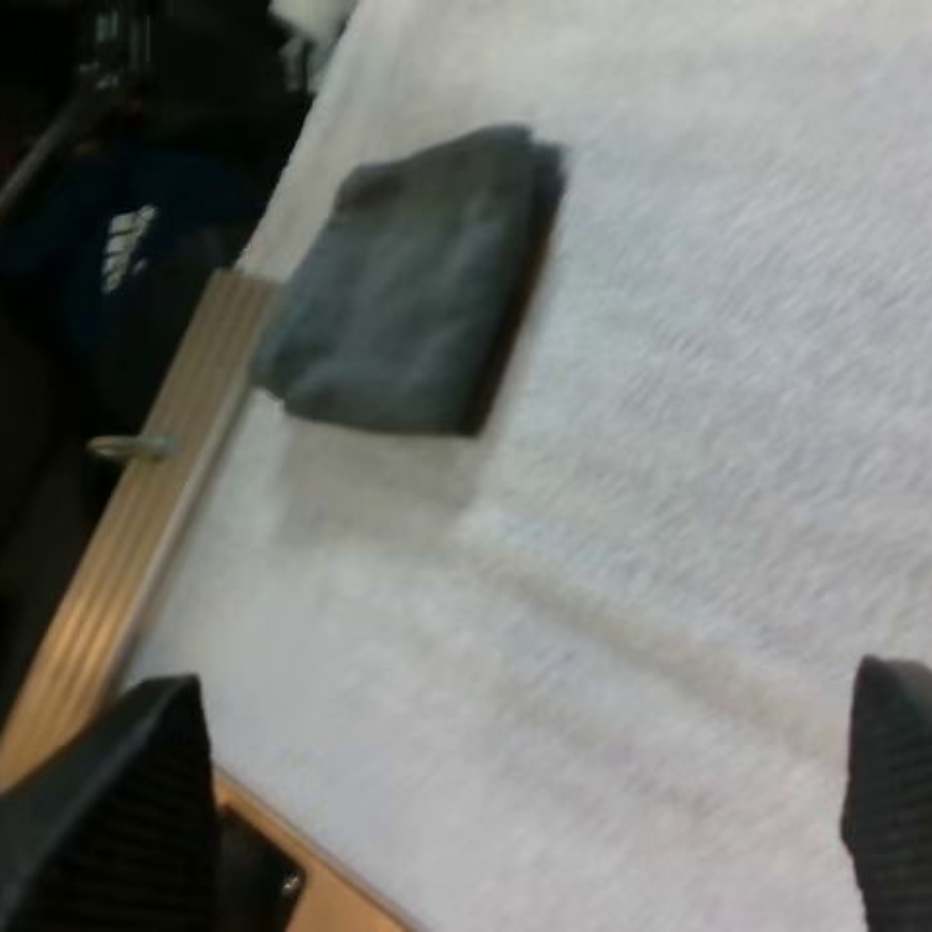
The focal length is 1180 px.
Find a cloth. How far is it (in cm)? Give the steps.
Pixel: (381, 338)
Edges: (348, 427), (460, 139)
Size in pixels = sqrt((460 - 348)**2 + (427 - 139)**2) = 309 px
True size ~ 14.7 cm
Distance = focal length * true size / size in pixels = 1180 * 14.7 / 309 = 56.1 cm
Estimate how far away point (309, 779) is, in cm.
55.5
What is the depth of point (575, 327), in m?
0.516
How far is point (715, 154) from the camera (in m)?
0.493
